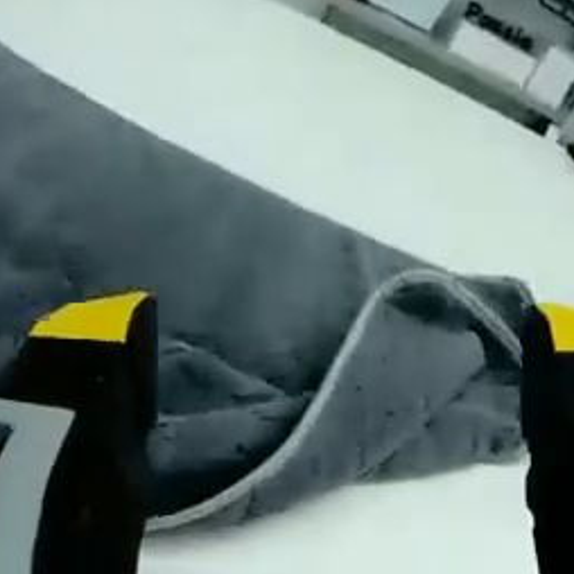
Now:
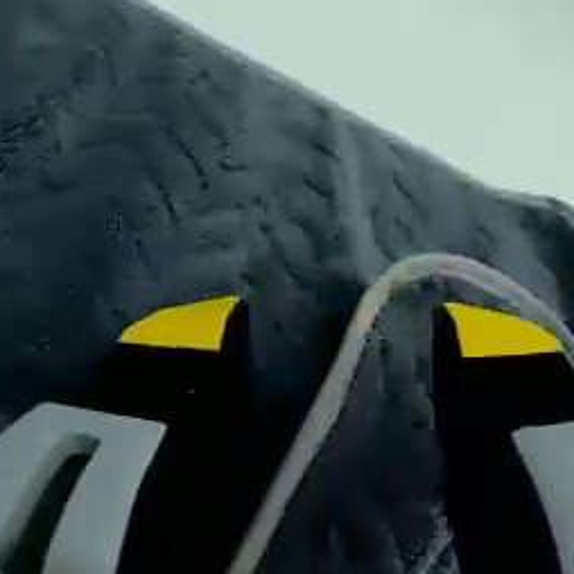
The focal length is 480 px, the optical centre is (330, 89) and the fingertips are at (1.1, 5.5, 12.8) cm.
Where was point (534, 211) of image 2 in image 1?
[491, 285]
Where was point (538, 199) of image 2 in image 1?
[495, 278]
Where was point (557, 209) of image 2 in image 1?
[509, 282]
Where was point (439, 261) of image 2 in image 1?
[433, 274]
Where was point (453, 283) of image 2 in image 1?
[445, 295]
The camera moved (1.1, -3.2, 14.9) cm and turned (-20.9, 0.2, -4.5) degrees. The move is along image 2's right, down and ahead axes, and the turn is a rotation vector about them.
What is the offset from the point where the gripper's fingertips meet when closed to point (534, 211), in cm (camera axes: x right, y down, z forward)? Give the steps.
In image 1: (491, 285)
Lens distortion: too large to triangulate
Depth by eye: about 23.3 cm
Right of the camera: about 10.8 cm
Down from the camera: about 6.5 cm
Offset = (right, down, depth) - fingertips = (10.8, 6.5, 23.3) - (1.1, 5.5, 12.8) = (9.7, 1.0, 10.5) cm
Between the fingers? no
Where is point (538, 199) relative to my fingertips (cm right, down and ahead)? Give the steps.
In image 1: (495, 278)
Lens distortion: too large to triangulate
Depth by eye: about 23.8 cm
Right of the camera: about 11.3 cm
Down from the camera: about 6.0 cm
Offset = (right, down, depth) - fingertips = (11.3, 6.0, 23.8) - (1.1, 5.5, 12.8) = (10.2, 0.5, 11.0) cm
Between the fingers? no
